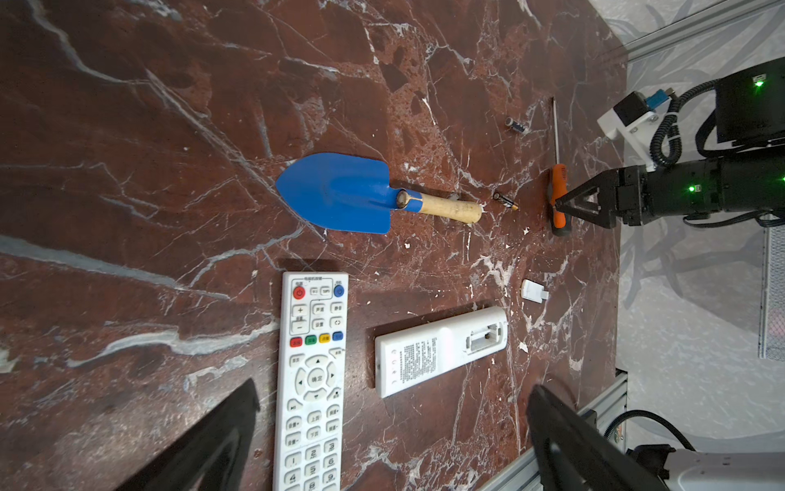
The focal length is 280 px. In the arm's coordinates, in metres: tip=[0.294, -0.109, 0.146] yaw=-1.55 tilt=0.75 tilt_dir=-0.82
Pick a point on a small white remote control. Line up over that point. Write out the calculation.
Small white remote control: pixel (315, 295)
Spot straight below the gripper: (287, 323)
Error right in the image: about 0.019 m
Error up in the image: about 0.016 m
Image right, in the arm's axes = (cos(yaw), sin(yaw)) = (cos(-1.55), sin(-1.55)) = (0.021, -1.000)
Image up, in the arm's axes = (-sin(yaw), cos(yaw)) = (1.000, 0.021)
Move = error right * image right + error up * image up = 0.019 * (0.021, -1.000) + 0.016 * (1.000, 0.021) = (0.016, -0.019) m
Goal = tip + move = (0.294, -0.109) + (0.016, -0.019) = (0.310, -0.128) m
Distance to move = sqrt(0.016^2 + (-0.019)^2) = 0.025 m
Lined up already (within 0.02 m)? 0.025 >= 0.02, so no
